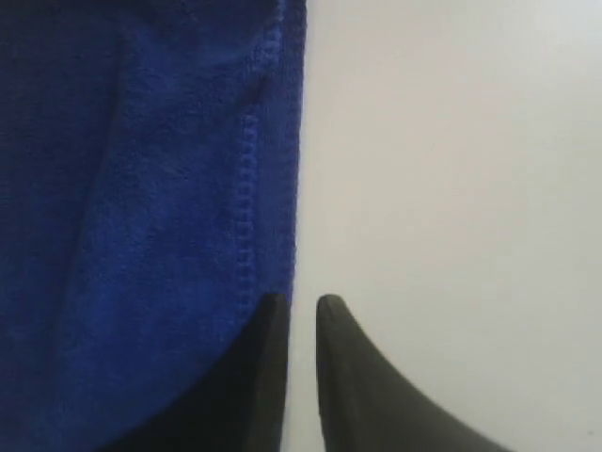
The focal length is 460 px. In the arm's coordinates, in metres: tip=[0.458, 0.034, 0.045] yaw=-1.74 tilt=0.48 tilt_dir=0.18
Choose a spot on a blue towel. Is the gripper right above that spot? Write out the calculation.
Blue towel: at (149, 112)
Spot straight below the gripper: (315, 310)
Error right in the picture ≈ -0.056 m
Error up in the picture ≈ 0.067 m
Picture right, in the arm's axes = (cos(yaw), sin(yaw)) = (cos(-1.74), sin(-1.74)) = (-0.168, -0.986)
Picture up, in the arm's axes = (-sin(yaw), cos(yaw)) = (0.986, -0.168)
Move = error right * picture right + error up * picture up = -0.056 * (-0.168, -0.986) + 0.067 * (0.986, -0.168) = (0.075, 0.044) m
Target = tip + move = (0.458, 0.034) + (0.075, 0.044) = (0.533, 0.078) m
Length of the move = sqrt(0.075^2 + 0.044^2) = 0.087 m
Lined up (within 0.02 m)? 0.087 >= 0.02, so no
